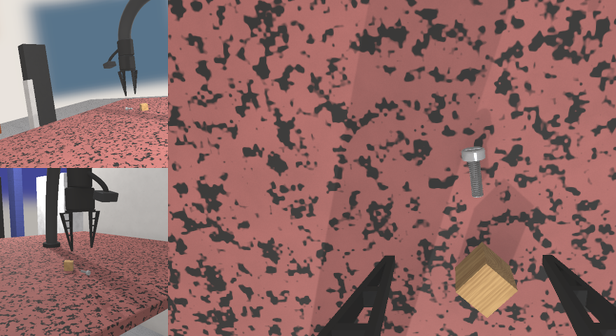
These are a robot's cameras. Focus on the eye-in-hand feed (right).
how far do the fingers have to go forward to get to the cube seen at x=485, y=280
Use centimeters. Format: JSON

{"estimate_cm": 4}

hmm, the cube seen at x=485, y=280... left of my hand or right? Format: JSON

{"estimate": "right"}

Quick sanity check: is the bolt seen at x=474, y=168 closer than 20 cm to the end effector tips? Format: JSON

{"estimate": true}

